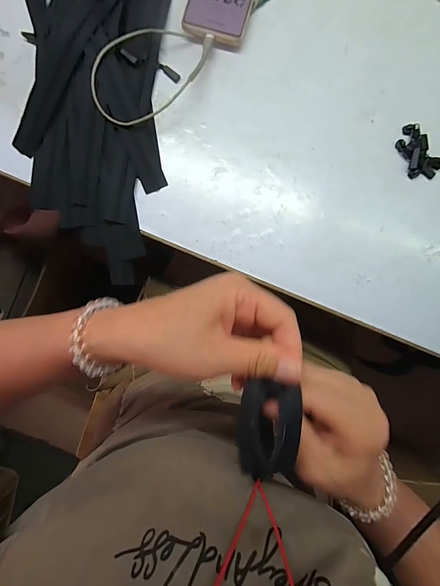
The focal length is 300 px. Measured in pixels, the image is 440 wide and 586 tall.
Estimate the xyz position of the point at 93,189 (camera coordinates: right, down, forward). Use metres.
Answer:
(-0.157, -0.129, 0.376)

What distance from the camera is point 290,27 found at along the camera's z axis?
0.38m

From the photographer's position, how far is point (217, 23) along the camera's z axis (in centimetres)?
36.3

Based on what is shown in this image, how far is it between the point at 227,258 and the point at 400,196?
22.3 cm

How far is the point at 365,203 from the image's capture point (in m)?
0.37

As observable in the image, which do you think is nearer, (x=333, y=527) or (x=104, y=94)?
(x=333, y=527)

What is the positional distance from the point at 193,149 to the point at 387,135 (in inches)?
9.33

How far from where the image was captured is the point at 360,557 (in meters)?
0.22

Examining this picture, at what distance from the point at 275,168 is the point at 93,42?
255 mm

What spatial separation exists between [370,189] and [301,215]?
0.09 meters

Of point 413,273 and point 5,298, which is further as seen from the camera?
point 5,298

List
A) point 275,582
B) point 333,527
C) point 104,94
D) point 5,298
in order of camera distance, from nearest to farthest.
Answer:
point 275,582 → point 333,527 → point 104,94 → point 5,298

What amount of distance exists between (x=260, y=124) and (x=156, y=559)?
426 mm

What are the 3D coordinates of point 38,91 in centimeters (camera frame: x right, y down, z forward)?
(-22.1, -24.6, 36.9)

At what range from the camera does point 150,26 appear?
1.226 feet

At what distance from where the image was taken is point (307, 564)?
0.668 feet

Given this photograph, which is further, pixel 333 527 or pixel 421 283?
pixel 421 283

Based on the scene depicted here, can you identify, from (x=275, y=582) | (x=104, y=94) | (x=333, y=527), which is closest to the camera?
(x=275, y=582)

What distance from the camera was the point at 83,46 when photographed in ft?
1.15

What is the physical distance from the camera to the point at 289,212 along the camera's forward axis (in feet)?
1.23

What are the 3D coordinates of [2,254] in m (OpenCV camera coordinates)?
(-0.508, -0.091, 0.708)

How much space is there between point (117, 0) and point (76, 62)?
9.3 centimetres

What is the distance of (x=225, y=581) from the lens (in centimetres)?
18.4
